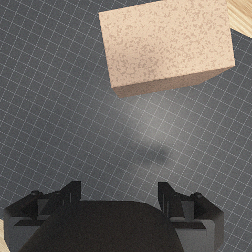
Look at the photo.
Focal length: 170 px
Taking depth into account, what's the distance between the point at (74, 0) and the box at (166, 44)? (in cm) about 15.8 centimetres
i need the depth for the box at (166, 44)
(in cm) about 13.9 centimetres
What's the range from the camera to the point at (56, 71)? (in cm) about 22.5 centimetres
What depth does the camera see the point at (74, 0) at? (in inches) about 8.6 inches
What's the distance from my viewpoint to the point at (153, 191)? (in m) about 0.227 metres
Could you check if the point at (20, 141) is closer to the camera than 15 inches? yes
